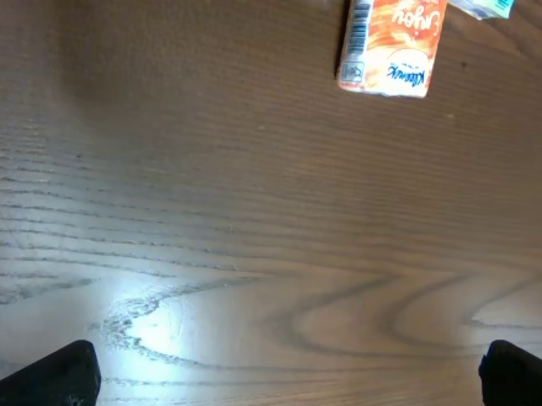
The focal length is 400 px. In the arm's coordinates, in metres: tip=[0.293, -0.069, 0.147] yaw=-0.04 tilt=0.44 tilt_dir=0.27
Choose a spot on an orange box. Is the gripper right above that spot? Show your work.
Orange box: at (394, 26)
Where the gripper would land: (172, 198)
Gap right in the image ≈ 0.121 m
Gap up in the image ≈ 0.095 m
Image right, in the arm's axes = (cos(yaw), sin(yaw)) = (cos(-0.04), sin(-0.04)) = (0.999, -0.040)
Image up, in the arm's axes = (-sin(yaw), cos(yaw)) = (0.040, 0.999)
Move = gap right × image right + gap up × image up = 0.121 × (0.999, -0.040) + 0.095 × (0.040, 0.999) = (0.125, 0.090) m
Goal = tip + move = (0.293, -0.069) + (0.125, 0.090) = (0.418, 0.021) m
Distance to move = √(0.125² + 0.090²) = 0.154 m
Lined up (within 0.02 m)? 0.154 ≥ 0.02, so no
